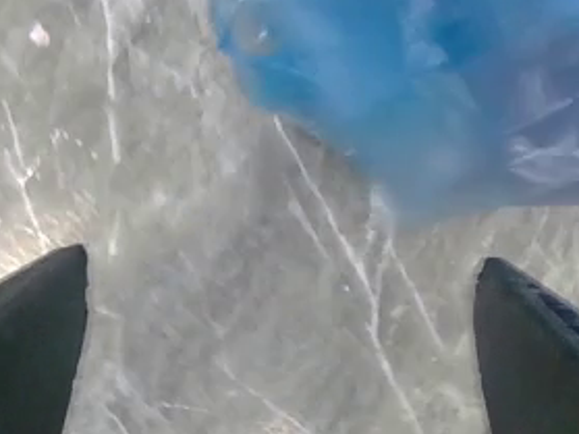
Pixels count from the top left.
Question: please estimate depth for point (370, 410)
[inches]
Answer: roughly 15.9 in

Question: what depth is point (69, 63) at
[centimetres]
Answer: roughly 38.1 cm

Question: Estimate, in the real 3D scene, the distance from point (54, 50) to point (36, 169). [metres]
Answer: roughly 0.056 m

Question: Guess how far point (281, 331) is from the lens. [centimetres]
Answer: roughly 39.6 cm

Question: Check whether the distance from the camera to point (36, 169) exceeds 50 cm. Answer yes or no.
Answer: no

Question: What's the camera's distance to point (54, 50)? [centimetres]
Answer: roughly 37.9 cm

